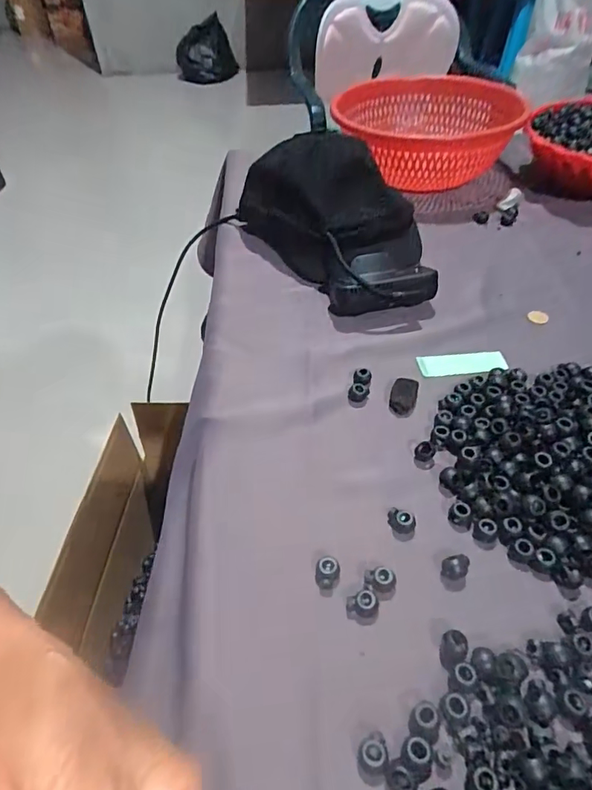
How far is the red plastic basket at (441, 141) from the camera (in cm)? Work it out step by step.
Opposite edges: (334, 121), (529, 110)
Actual size ≈ 28.5 cm
Size in pixels = √((529 − 334)² + (121 − 110)²) = 195 px
Focal length ≈ 510 px
Distance from the camera = focal length × actual size ÷ size in pixels = 510 × 28.5 ÷ 195 = 74.5 cm
